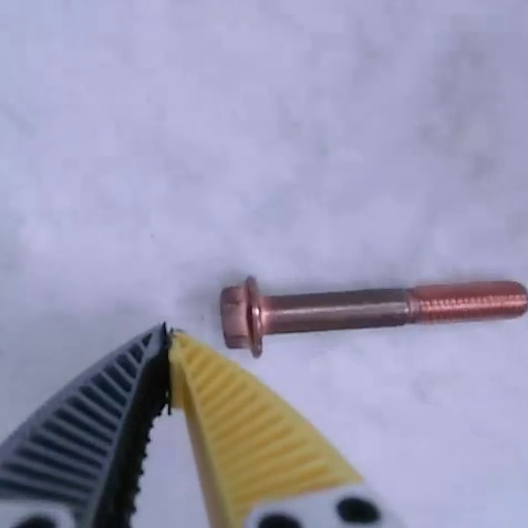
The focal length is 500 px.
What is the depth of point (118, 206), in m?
0.131
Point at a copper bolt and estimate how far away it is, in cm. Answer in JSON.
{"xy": [370, 310], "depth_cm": 12.6}
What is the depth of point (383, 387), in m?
0.143
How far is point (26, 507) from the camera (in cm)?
7.5
